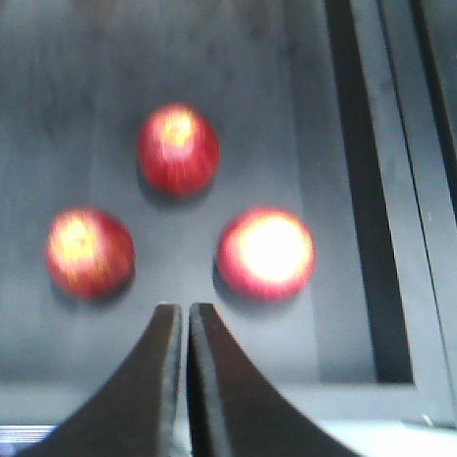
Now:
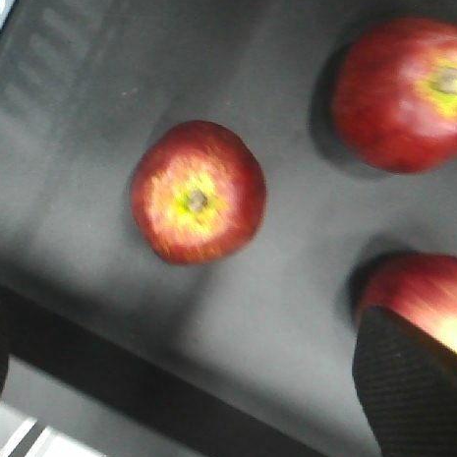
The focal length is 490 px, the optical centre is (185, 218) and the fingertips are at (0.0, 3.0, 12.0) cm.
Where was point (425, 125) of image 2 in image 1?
[176, 154]
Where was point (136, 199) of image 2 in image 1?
[46, 263]
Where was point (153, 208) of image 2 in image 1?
[56, 258]
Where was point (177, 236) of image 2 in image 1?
[76, 265]
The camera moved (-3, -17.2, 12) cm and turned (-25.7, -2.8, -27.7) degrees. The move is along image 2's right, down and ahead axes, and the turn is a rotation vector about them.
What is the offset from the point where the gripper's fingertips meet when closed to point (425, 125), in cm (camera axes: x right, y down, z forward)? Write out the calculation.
In image 1: (176, 154)
Lens distortion: small
Without the rotation = (176, 154) rotated by (25.7, 2.8, 27.7) degrees = (296, -82)
Disparity in y = -82 - 125 = -207 px
Pixels from centre = -82 - 218 = -300 px
Depth = (focal length * move down - pixels from centre * move ahead) / disparity = (490 * (-17.2) - (-300) * 12) / (-207) = (-8428 - (-3600)) / (-207) = -4828 / (-207) = 23.3 cm
Right of the camera = (x - centre x) * depth / focal length = (425 - 185) * 23.3 / 490 = 11.4 cm
Down from the camera = (y - centre y) * depth / focal length = (125 - 218) * 23.3 / 490 = -4.4 cm
From the fingertips = (right, down, depth) - fingertips = (11.4, -4.4, 23.3) - (0.0, 3.0, 12.0) = (11.4, -7.4, 11.3) cm
Between the fingers? no
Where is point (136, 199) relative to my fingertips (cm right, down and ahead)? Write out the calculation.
In image 1: (46, 263)
Lens distortion: small
Without the rotation = (46, 263) rotated by (25.7, 2.8, 27.7) degrees = (110, -27)
Disparity in y = -27 - 199 = -226 px
Pixels from centre = -27 - 218 = -245 px
Depth = (focal length * move down - pixels from centre * move ahead) / disparity = (490 * (-17.2) - (-245) * 12) / (-226) = (-8428 - (-2940)) / (-226) = -5488 / (-226) = 24.3 cm
Right of the camera = (x - centre x) * depth / focal length = (136 - 185) * 24.3 / 490 = -2.4 cm
Down from the camera = (y - centre y) * depth / focal length = (199 - 218) * 24.3 / 490 = -0.9 cm
From the fingertips = (right, down, depth) - fingertips = (-2.4, -0.9, 24.3) - (0.0, 3.0, 12.0) = (-2.4, -3.9, 12.3) cm
Between the fingers? no
